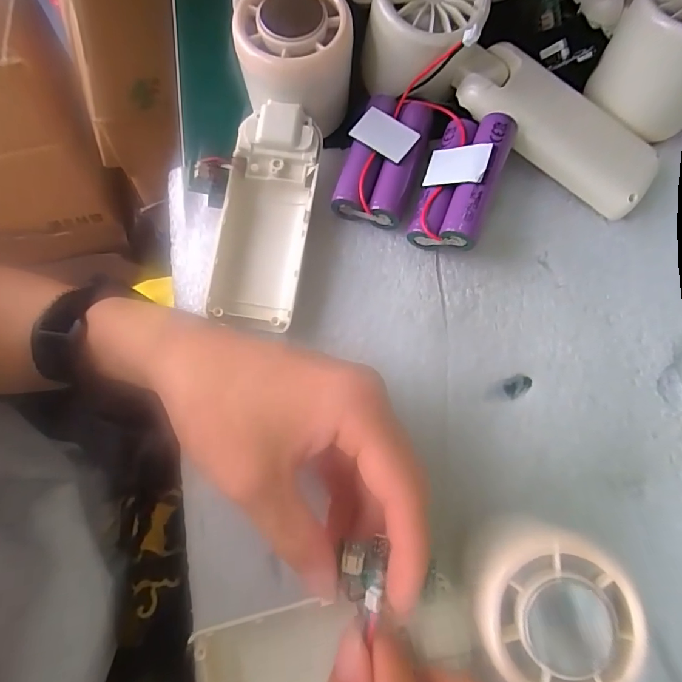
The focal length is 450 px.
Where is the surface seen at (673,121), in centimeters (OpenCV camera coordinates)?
(17.1, -11.3, 23.0)

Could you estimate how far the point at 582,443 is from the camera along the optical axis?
0.705 ft

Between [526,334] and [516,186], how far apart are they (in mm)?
78

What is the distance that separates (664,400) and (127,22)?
531 millimetres

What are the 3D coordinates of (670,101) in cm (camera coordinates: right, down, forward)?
(16.3, -11.9, 22.2)

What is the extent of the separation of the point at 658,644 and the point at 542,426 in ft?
0.34

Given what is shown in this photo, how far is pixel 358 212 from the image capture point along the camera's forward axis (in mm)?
222

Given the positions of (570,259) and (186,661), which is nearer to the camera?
(570,259)

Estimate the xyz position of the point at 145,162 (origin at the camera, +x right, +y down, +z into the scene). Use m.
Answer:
(-0.254, -0.232, 0.581)

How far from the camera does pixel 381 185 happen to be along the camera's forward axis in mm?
223

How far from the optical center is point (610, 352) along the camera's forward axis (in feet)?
0.73

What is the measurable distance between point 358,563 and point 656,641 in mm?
143

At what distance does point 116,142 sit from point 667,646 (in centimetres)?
66.7

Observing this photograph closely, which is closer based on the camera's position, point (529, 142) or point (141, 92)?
point (529, 142)

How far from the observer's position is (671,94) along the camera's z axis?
0.718 feet

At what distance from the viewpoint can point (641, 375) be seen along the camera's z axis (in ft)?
0.72

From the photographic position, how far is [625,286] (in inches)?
8.95

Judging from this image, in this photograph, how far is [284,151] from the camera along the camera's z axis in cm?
22.0

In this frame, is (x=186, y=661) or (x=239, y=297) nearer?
(x=239, y=297)

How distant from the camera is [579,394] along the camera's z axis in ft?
0.72

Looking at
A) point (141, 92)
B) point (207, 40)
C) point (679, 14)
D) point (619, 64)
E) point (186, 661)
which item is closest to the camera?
point (679, 14)

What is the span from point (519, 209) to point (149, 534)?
0.993 ft

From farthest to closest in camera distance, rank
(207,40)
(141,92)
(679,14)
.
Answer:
(141,92) > (207,40) > (679,14)
